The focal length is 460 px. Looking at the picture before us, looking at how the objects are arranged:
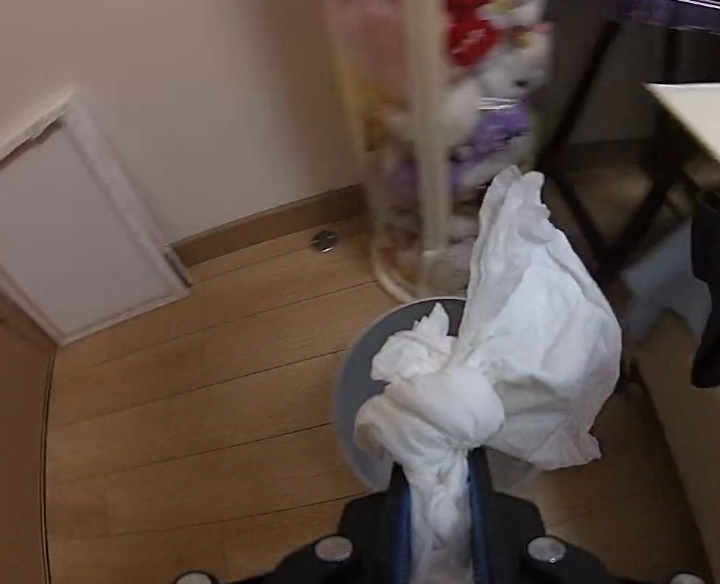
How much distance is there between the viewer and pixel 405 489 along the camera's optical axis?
0.097 meters

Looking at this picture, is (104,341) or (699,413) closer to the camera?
(699,413)

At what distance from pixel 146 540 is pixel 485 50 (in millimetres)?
888

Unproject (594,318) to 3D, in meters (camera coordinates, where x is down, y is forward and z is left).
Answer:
(0.007, 0.132, -0.074)

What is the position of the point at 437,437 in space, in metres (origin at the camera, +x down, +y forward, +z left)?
(0.034, 0.102, -0.018)

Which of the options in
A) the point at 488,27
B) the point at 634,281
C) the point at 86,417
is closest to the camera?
the point at 488,27

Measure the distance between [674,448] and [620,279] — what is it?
383 millimetres

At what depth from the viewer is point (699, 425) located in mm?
398

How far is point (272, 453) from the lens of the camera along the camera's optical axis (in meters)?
0.716

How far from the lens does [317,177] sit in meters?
0.884

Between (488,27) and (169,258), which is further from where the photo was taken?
(169,258)

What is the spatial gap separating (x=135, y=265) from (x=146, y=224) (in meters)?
0.103

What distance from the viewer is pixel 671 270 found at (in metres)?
0.377

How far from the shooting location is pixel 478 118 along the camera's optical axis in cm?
49.2

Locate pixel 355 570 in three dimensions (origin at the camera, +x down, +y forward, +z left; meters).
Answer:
(0.050, 0.073, 0.003)

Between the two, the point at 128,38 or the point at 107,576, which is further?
the point at 107,576

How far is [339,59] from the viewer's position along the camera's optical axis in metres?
0.503

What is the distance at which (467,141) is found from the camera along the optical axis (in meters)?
0.513

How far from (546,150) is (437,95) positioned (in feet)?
1.561

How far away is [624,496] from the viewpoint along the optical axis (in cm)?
55.1

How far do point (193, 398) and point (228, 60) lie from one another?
58.8 centimetres

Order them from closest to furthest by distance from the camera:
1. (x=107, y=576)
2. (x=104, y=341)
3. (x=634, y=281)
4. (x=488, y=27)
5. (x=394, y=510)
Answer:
(x=394, y=510), (x=488, y=27), (x=634, y=281), (x=107, y=576), (x=104, y=341)

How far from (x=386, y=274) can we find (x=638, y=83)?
2.136ft
